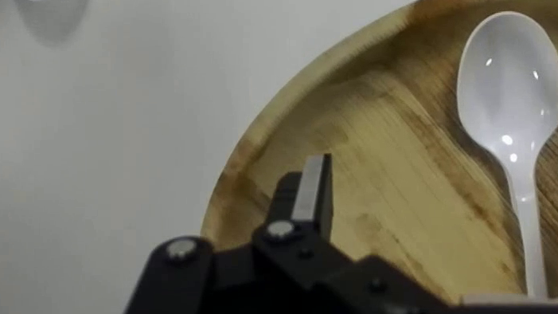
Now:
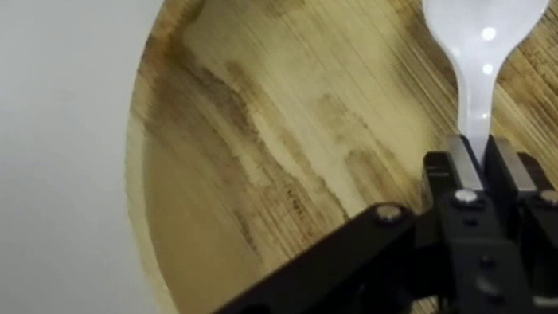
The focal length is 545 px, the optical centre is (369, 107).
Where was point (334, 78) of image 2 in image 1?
[371, 200]
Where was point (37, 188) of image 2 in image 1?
[108, 286]
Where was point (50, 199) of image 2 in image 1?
[119, 296]
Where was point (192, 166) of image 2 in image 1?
hidden
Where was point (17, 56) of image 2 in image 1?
[100, 174]
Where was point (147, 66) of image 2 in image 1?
[218, 197]
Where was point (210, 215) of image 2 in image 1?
out of view
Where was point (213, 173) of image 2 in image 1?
hidden
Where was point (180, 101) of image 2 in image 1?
[241, 221]
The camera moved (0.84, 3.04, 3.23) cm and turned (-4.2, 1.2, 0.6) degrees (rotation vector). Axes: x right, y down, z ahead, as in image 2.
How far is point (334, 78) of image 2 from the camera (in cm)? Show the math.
Match in image 1: (371, 200)
Lens distortion: small
Without the rotation = (371, 200) rotated by (4.2, -1.2, -0.6) degrees = (360, 159)
Shift in y = 159 - 78 = 81 px
Pixels from centre = 159 - 107 = 52 px
Depth = (focal length * move down - pixels from centre * move ahead) / shift = (545 * 3.04 - 52 * 3.23) / 81 = (1656.8 - 167.96) / 81 = 1488.84 / 81 = 18.4 cm
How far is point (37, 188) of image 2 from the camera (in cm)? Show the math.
Match in image 1: (108, 286)
Lens distortion: small
Without the rotation = (108, 286) rotated by (4.2, -1.2, -0.6) degrees = (101, 247)
Shift in x = 101 - 37 = 64 px
Pixels from centre = 101 - 369 = -268 px
Depth = (focal length * move right - pixels from centre * move ahead) / shift = (545 * 0.84 - (-268) * 3.23) / 64 = (457.8 - (-865.64)) / 64 = 1323.44 / 64 = 20.7 cm
